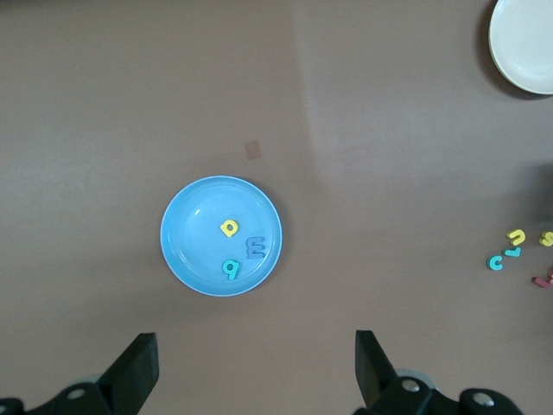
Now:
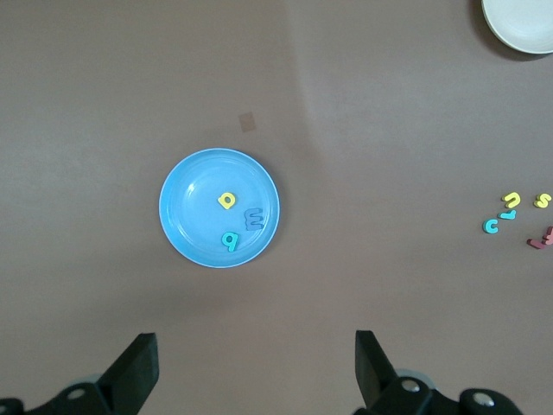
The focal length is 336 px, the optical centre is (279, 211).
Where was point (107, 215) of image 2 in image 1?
[108, 238]
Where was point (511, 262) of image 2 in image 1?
[515, 300]
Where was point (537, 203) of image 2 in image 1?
[542, 241]
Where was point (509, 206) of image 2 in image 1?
[514, 243]
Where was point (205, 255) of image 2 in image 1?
[204, 282]
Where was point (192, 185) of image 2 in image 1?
[194, 211]
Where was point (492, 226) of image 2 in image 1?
[496, 262]
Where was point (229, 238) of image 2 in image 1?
[230, 266]
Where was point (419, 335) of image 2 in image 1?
[420, 371]
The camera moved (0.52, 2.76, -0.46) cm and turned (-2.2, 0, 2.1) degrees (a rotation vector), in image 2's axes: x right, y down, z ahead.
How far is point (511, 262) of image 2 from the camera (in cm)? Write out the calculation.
Same point in image 1: (515, 300)
Lens distortion: small
Corrected for the turn = (515, 300) rotated by (2.2, 0, -2.1) degrees = (516, 278)
Shift in y = 278 - 262 = 16 px
Pixels from centre = 278 - 211 = 67 px
Depth = (focal length * move down - pixels from centre * move ahead) / shift = (336 * 2.76 - 67 * (-0.46)) / 16 = (927.36 - (-30.82)) / 16 = 958.18 / 16 = 59.9 cm
